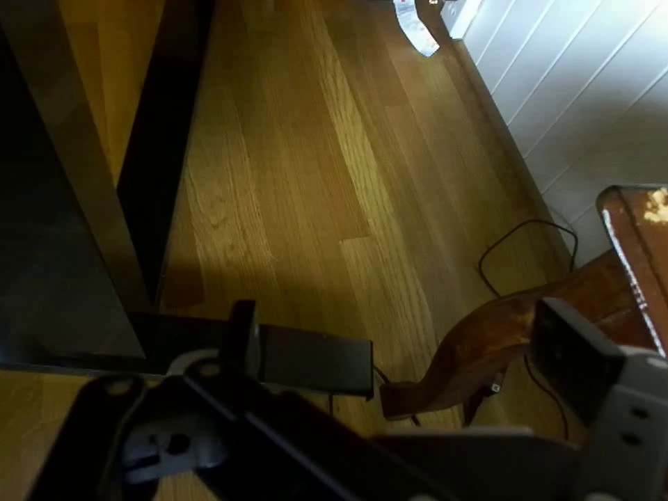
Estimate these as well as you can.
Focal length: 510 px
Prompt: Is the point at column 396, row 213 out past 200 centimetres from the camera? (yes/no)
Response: no

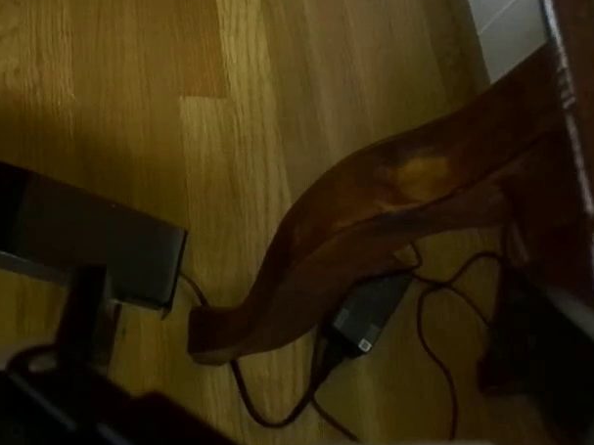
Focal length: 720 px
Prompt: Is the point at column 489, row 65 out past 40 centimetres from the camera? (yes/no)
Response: yes

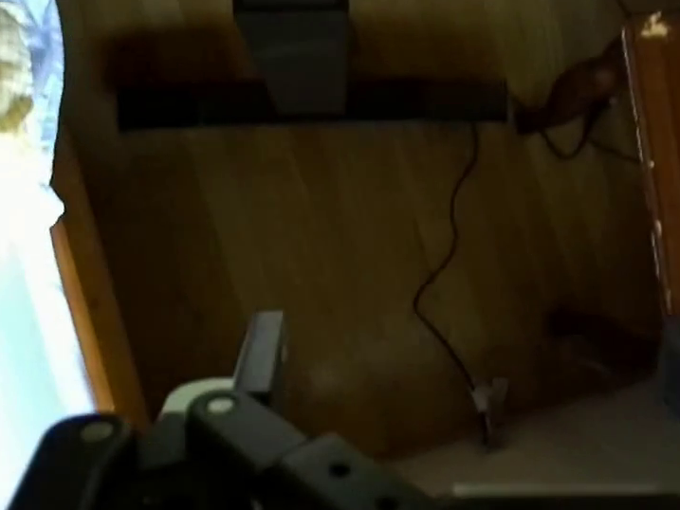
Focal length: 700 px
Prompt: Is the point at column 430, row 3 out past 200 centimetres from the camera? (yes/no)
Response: no

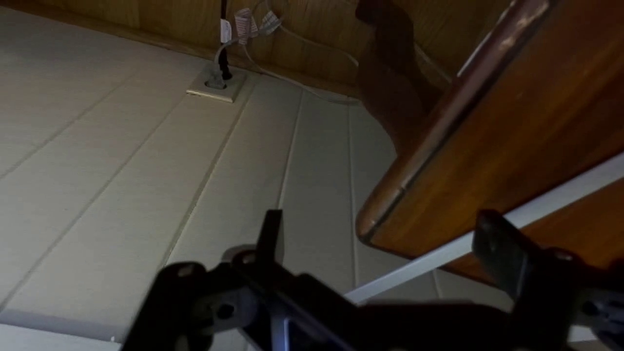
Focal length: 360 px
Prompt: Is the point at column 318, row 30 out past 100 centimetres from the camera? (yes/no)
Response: no

